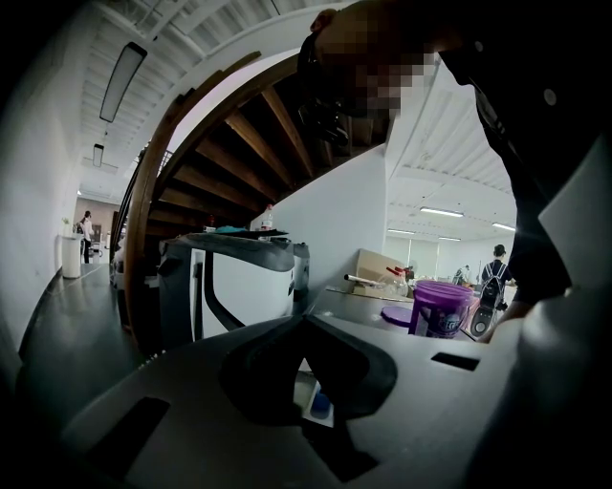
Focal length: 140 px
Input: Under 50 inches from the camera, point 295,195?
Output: no
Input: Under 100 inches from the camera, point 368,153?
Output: yes
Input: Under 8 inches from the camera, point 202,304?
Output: no
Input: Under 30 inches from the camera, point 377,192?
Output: no
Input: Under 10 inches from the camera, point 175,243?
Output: no
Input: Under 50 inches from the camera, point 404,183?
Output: no
